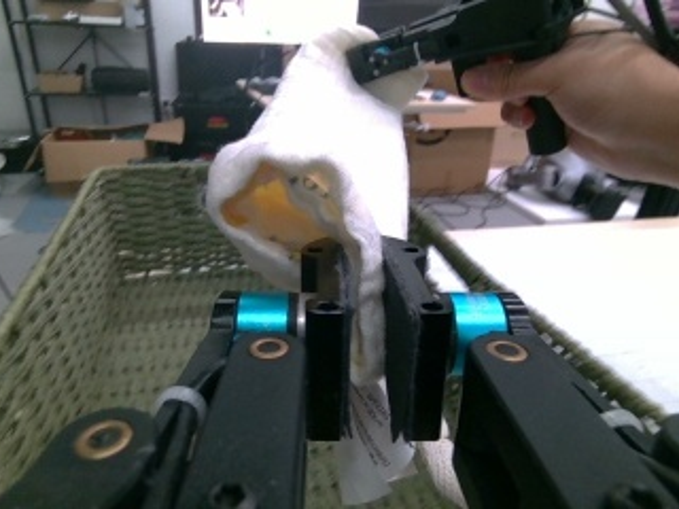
So how much further back is point 1,423 than point 247,321, then, in centimetres? Answer in JSON.
=> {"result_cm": 10.3}
Estimate the distance between the camera and point 410,138. I need it in centimetres. Answer in JSON.
=> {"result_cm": 253.0}
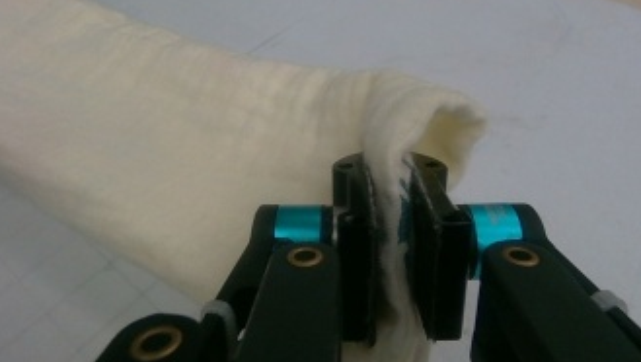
So how much further back is point 338,18 than point 90,287, then, in centimetres? Answer in JSON.
=> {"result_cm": 11.5}
Estimate the distance between the camera and point 528,72. I need it in centimetres. Answer in JSON.
=> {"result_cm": 22.7}
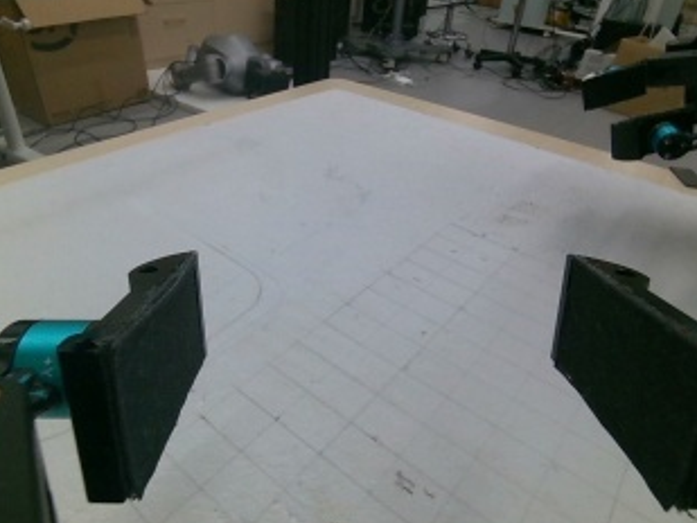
So how much further back is point 118,84 than point 495,318, then, in centimetres? Answer in JSON.
=> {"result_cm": 201.0}
Estimate the distance between the camera and point 1,107. I need it in centimetres. Answer in JSON.
=> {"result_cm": 161.1}
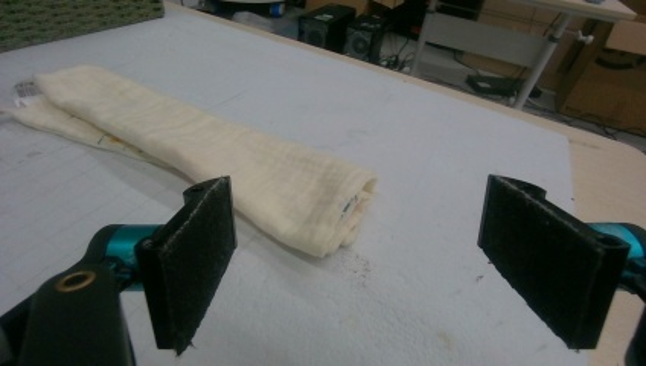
So how much further back is point 288,35 than point 374,142, then, in centimetres? Answer in JSON.
=> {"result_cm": 218.4}
Estimate the distance between the camera and point 355,77. I need it in centimetres. Answer in JSON.
=> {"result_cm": 41.9}
